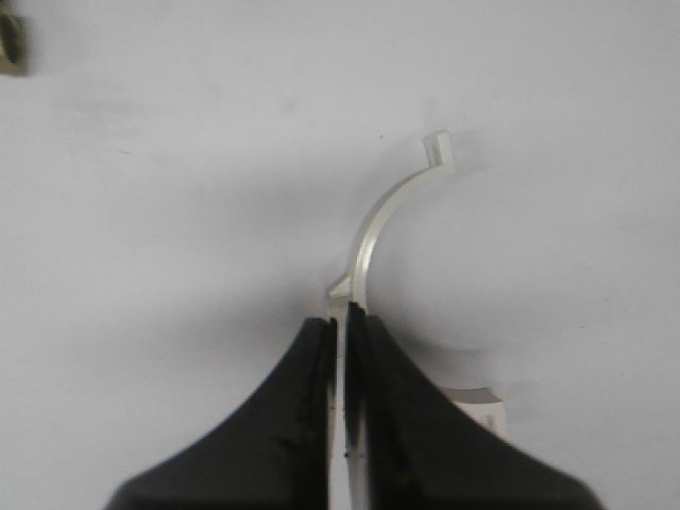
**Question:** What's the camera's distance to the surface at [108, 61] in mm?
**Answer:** 241 millimetres.

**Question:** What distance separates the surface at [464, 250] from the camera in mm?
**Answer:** 264 millimetres.

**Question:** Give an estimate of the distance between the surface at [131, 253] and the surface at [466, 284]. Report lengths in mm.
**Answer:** 164 millimetres.

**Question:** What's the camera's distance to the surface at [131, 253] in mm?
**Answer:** 244 millimetres.

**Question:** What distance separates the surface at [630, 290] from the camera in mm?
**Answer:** 275 millimetres.

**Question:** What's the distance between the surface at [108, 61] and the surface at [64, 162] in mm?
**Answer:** 51 millimetres.

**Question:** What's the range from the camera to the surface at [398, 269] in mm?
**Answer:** 260 millimetres.

